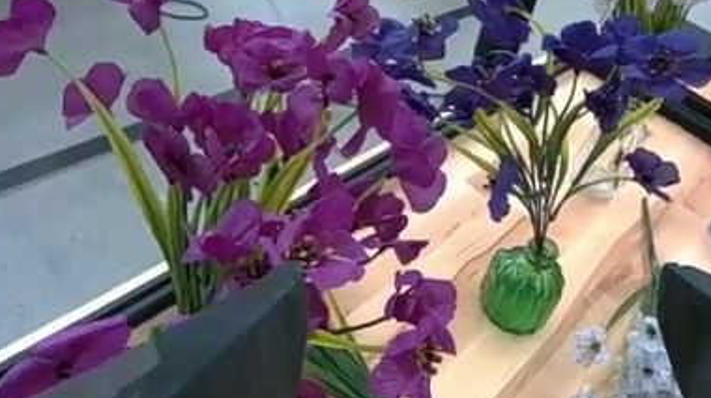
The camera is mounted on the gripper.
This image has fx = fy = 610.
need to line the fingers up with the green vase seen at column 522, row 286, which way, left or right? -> right
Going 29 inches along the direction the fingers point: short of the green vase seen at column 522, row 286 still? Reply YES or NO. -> NO
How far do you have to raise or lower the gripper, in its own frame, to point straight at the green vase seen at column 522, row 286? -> down by 7.8 inches
